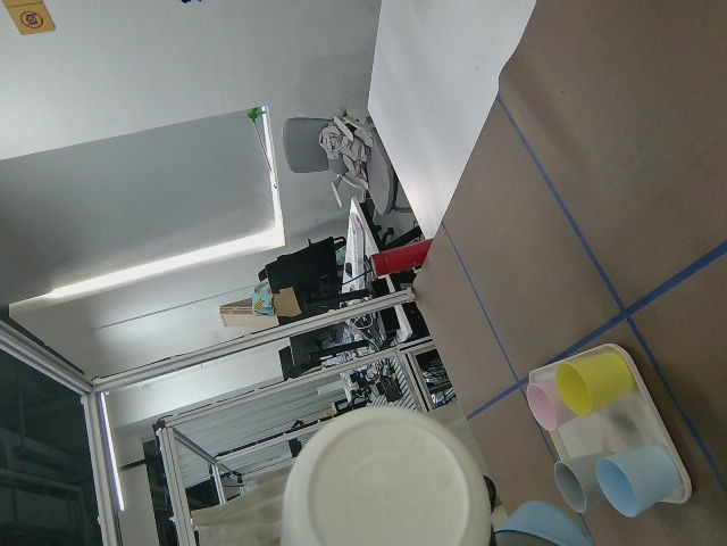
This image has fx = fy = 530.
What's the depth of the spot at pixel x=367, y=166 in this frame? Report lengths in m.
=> The depth is 3.119 m.
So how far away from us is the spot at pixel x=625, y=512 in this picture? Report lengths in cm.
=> Roughly 67.5 cm.
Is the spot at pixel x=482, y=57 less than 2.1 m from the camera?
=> Yes
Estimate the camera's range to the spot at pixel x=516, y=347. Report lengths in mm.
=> Approximately 1036 mm.
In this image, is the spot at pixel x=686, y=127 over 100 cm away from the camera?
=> No
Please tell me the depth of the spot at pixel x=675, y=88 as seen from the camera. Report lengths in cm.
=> Maybe 53.9 cm.
